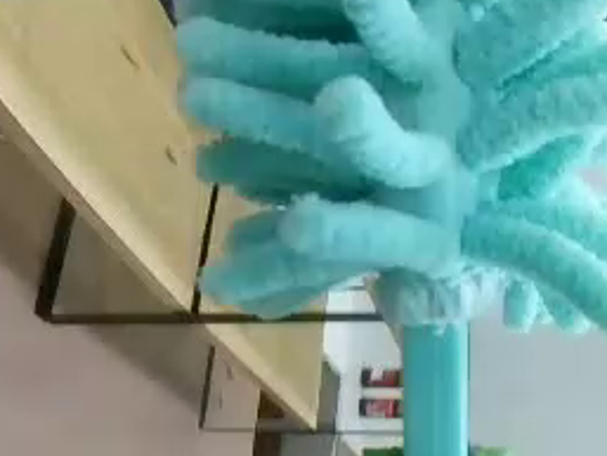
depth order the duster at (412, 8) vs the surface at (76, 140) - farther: the surface at (76, 140)
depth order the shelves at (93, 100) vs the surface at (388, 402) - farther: the surface at (388, 402)
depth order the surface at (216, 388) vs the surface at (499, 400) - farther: the surface at (499, 400)
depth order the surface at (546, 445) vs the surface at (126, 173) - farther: the surface at (546, 445)
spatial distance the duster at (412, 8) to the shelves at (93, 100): 50 centimeters
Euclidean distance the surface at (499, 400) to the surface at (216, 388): 269 centimeters
